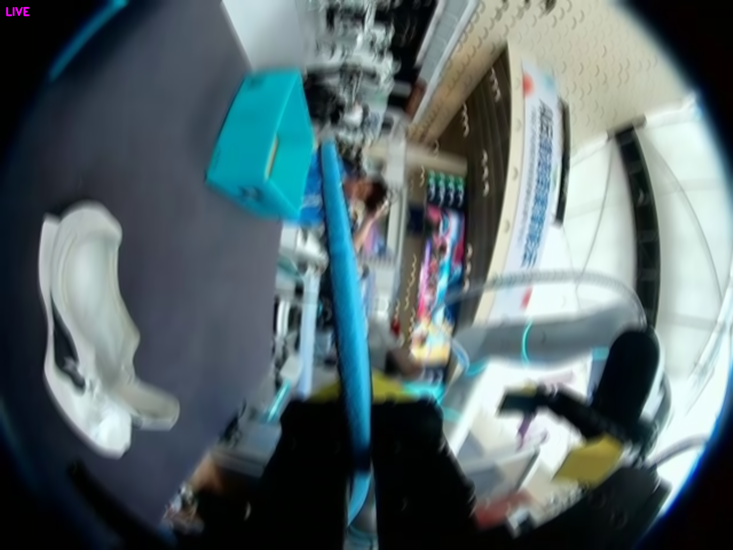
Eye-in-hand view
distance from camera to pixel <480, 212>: 6.28 meters
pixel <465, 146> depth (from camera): 6.69 meters
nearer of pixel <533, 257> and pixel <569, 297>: pixel <569, 297>
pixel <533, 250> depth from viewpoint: 5.35 meters
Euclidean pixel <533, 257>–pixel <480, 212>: 2.00 meters
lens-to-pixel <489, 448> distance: 2.71 meters
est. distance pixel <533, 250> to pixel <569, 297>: 1.68 meters
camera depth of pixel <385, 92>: 4.71 meters
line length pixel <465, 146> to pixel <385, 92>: 3.48 meters
